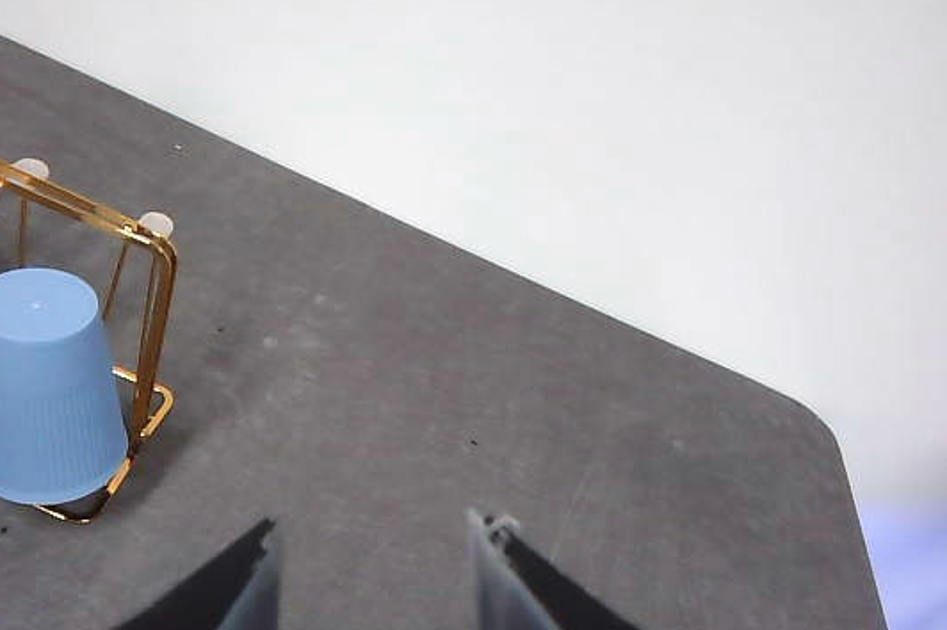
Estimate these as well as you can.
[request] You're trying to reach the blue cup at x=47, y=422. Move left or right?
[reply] Left.
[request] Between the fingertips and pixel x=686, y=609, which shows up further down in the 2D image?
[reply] Pixel x=686, y=609.
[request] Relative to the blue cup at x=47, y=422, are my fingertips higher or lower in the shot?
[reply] Lower.
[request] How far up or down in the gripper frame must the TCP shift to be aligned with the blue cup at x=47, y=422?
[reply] Down: 3.5 in.
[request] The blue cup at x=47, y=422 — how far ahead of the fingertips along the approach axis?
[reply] 9.8 in.
